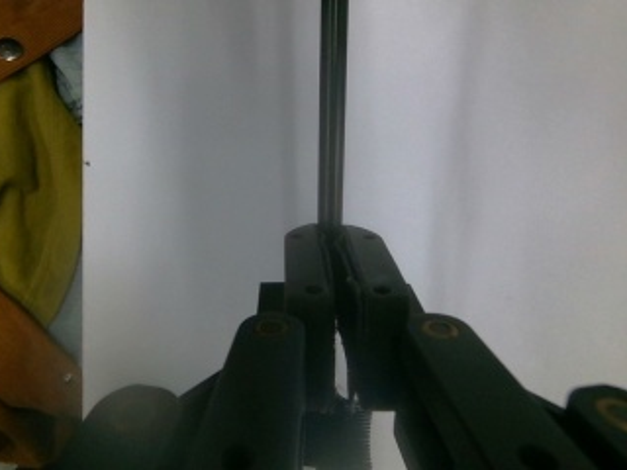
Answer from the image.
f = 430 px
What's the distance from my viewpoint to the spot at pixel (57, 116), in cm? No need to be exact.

25

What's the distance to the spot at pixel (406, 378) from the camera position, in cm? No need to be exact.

8

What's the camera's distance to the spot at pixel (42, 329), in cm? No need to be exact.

25

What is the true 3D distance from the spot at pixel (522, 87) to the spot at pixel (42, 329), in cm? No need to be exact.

28

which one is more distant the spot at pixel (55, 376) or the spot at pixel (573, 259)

spot at pixel (55, 376)

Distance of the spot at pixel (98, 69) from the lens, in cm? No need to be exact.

18

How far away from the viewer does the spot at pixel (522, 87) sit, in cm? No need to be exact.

16

